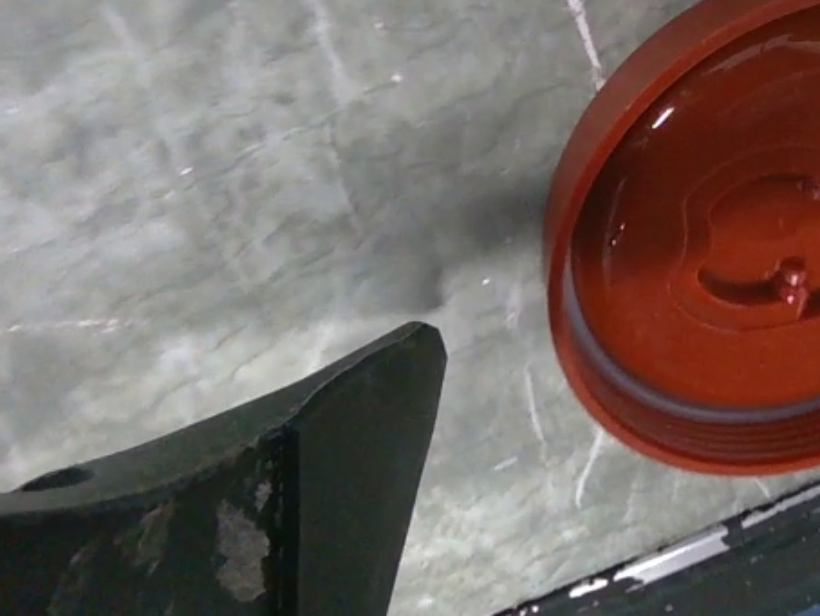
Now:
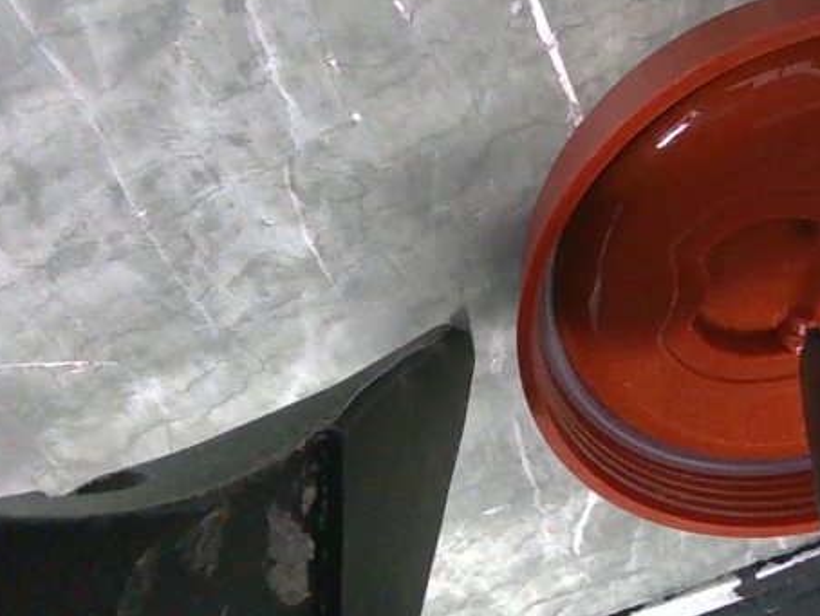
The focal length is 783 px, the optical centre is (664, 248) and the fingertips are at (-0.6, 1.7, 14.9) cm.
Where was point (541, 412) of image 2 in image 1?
[565, 360]
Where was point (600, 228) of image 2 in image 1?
[613, 186]
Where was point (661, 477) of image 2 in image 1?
[670, 425]
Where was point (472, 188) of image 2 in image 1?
[499, 147]
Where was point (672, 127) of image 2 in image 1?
[687, 88]
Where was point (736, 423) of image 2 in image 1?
[738, 371]
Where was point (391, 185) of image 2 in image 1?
[424, 143]
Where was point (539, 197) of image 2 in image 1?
[562, 156]
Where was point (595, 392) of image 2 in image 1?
[607, 345]
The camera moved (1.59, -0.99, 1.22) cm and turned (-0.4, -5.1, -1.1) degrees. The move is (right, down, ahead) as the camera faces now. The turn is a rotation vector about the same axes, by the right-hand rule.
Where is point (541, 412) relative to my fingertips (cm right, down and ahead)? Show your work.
In image 1: (565, 360)
Lens distortion: small
Without the rotation = (565, 360) rotated by (0.4, 5.1, 1.1) degrees = (633, 352)
Disparity in x = 633 − 541 = 92 px
Pixels from centre = 633 − 664 = -31 px
Depth = (focal length × move right − pixels from centre × move ahead) / disparity = (783 × 1.59 − (-31) × 1.22) / 92 = (1244.97 − (-37.82)) / 92 = 1282.79 / 92 = 13.9 cm
Right of the camera = (x − centre x) × depth / focal length = (541 − 664) × 13.9 / 783 = -2.2 cm
Down from the camera = (y − centre y) × depth / focal length = (412 − 248) × 13.9 / 783 = 2.9 cm
From the fingertips = (right, down, depth) − fingertips = (-2.2, 2.9, 13.9) − (-0.6, 1.7, 14.9) = (-1.6, 1.2, -1.0) cm
Would closing now pinch that exact spot? yes
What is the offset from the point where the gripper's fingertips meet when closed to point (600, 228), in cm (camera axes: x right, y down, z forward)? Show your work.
In image 1: (613, 186)
Lens distortion: small
Without the rotation = (613, 186) rotated by (0.4, 5.1, 1.1) degrees = (684, 180)
Disparity in x = 684 − 600 = 84 px
Pixels from centre = 684 − 664 = 20 px
Depth = (focal length × move right − pixels from centre × move ahead) / disparity = (783 × 1.59 − 20 × 1.22) / 84 = (1244.97 − 24.4) / 84 = 1220.57 / 84 = 14.5 cm
Right of the camera = (x − centre x) × depth / focal length = (600 − 664) × 14.5 / 783 = -1.2 cm
Down from the camera = (y − centre y) × depth / focal length = (228 − 248) × 14.5 / 783 = -0.4 cm
From the fingertips = (right, down, depth) − fingertips = (-1.2, -0.4, 14.5) − (-0.6, 1.7, 14.9) = (-0.6, -2.1, -0.4) cm
Would closing now pinch that exact spot? maybe
